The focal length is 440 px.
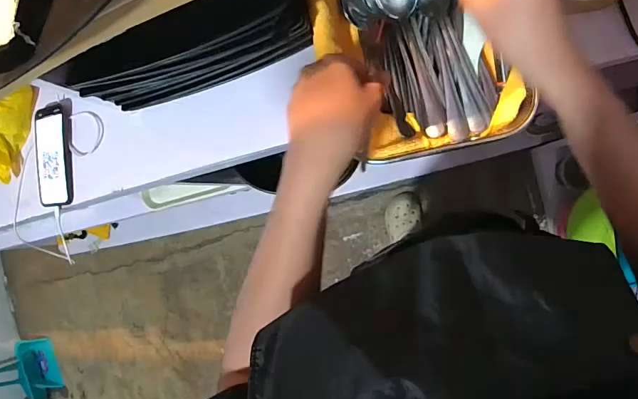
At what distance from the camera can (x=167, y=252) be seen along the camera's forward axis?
1.567 metres

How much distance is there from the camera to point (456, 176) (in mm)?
1284

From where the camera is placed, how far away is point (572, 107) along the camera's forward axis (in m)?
0.234

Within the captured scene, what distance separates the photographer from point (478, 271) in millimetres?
246

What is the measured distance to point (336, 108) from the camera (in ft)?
1.074

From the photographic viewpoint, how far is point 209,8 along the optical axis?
0.497 metres

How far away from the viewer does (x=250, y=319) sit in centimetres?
35.2

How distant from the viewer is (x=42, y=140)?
22.97 inches
